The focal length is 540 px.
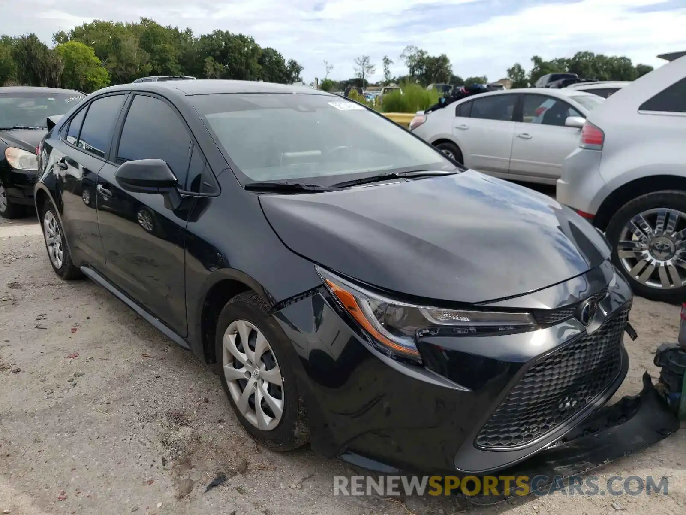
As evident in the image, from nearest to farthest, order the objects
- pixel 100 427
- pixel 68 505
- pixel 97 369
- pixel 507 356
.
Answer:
pixel 507 356, pixel 68 505, pixel 100 427, pixel 97 369

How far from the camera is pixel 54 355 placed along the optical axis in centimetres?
336

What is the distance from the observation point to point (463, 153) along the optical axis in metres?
8.02

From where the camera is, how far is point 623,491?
2.16 metres

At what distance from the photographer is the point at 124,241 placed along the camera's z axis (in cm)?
317

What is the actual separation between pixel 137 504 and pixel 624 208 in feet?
11.9

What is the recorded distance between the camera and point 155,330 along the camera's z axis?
12.0 ft

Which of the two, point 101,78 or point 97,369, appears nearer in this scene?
point 97,369

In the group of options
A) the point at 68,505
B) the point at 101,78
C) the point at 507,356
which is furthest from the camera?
the point at 101,78

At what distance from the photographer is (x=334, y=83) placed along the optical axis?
55719 mm

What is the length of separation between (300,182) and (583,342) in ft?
4.67

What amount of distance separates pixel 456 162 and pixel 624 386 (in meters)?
1.60

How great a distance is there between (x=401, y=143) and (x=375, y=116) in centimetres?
39

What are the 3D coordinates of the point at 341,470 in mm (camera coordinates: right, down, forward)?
(-6, 913, 2316)

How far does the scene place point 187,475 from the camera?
229 cm

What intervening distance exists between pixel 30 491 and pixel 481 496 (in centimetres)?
182

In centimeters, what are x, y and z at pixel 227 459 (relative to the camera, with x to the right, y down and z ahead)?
(-51, 89, 238)

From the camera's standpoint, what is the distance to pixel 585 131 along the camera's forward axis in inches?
166

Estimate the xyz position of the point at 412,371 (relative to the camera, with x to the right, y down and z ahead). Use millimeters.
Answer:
(233, 379, 1803)

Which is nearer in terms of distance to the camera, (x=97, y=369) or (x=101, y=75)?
(x=97, y=369)

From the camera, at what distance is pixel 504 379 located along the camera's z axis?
179 centimetres

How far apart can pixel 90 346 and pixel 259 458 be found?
5.54 feet

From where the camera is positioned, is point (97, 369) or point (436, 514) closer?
point (436, 514)
